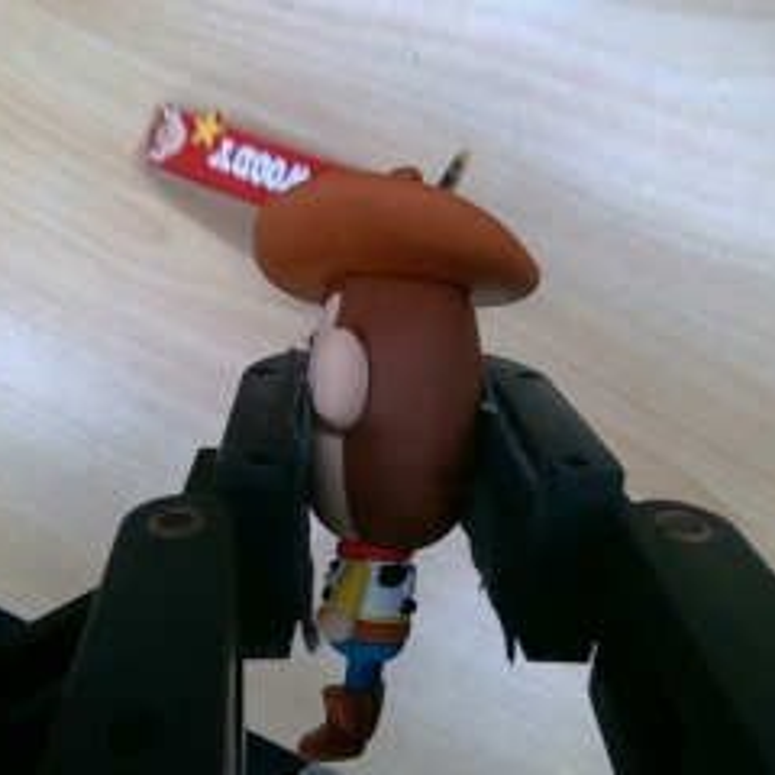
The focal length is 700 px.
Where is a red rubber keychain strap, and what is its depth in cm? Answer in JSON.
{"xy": [201, 150], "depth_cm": 21.1}
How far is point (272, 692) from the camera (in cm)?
22.6
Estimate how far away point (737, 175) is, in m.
0.202
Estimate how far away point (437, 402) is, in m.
0.091
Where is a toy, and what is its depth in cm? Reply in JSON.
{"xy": [372, 243], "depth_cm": 9.1}
